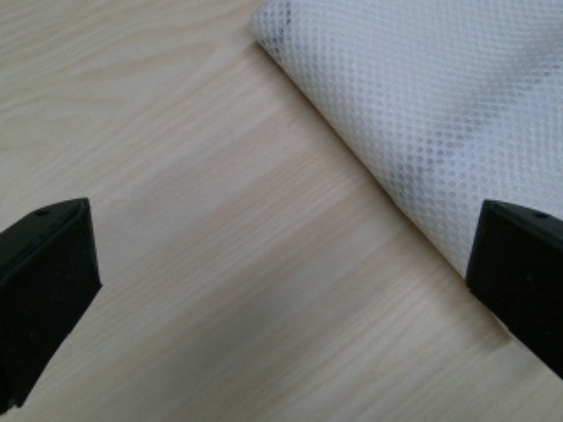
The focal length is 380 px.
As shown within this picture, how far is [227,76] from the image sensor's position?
0.194m

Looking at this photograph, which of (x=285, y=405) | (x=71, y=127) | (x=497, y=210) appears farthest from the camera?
(x=71, y=127)

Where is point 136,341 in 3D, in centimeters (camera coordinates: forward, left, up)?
(15.2, 5.9, -5.4)

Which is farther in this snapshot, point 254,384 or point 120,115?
point 120,115

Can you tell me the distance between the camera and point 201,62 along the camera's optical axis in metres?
0.194

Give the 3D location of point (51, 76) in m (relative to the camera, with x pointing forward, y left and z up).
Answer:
(0.180, 0.113, 0.066)

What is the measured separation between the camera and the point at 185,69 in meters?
0.192

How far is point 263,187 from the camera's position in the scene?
0.179 meters

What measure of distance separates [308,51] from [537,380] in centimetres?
18.0

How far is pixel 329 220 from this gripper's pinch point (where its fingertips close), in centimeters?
7.0

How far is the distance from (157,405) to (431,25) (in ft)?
0.737

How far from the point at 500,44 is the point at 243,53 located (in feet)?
0.450

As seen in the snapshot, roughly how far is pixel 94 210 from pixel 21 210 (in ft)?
0.102

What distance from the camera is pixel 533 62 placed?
0.209m

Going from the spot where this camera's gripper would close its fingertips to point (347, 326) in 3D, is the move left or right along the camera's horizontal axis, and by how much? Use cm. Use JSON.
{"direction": "right", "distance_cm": 2.6}

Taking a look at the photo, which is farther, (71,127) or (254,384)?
(71,127)

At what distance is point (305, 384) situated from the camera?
157 millimetres

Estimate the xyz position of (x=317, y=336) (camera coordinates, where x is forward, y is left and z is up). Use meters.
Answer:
(0.163, -0.015, -0.053)

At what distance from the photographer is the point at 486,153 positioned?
183 millimetres

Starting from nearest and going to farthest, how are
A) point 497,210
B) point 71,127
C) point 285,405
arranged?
point 497,210 < point 285,405 < point 71,127

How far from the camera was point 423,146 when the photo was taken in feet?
0.586

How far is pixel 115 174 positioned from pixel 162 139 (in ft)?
0.090

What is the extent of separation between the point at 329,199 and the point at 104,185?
0.342 feet

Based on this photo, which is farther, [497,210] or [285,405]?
[285,405]

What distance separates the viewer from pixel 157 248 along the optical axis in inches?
6.45

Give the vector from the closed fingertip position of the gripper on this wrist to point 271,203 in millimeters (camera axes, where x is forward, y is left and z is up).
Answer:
(66, 7, 6)

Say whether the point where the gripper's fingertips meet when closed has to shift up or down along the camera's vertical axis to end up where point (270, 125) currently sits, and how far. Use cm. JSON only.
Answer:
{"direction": "up", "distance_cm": 4.4}
